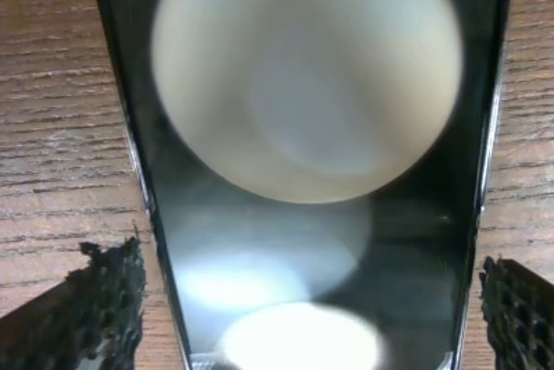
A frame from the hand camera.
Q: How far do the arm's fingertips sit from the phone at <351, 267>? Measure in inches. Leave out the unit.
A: 0.6
